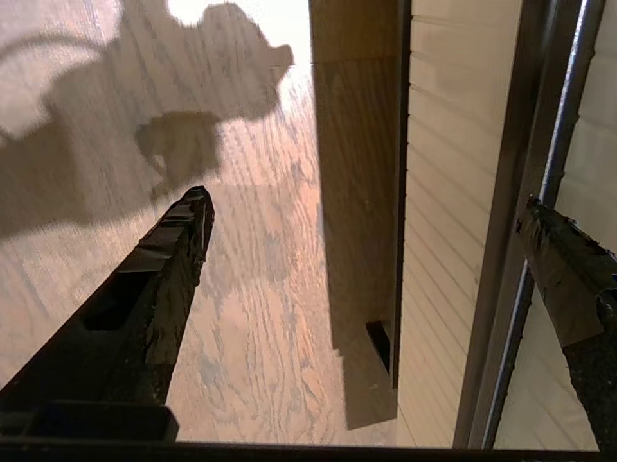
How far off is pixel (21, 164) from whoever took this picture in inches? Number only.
14.7
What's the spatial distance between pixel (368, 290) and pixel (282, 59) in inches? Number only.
11.5
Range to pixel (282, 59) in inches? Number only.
14.5
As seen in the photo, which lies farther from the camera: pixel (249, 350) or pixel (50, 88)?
pixel (249, 350)
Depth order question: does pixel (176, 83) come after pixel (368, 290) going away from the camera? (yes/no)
no
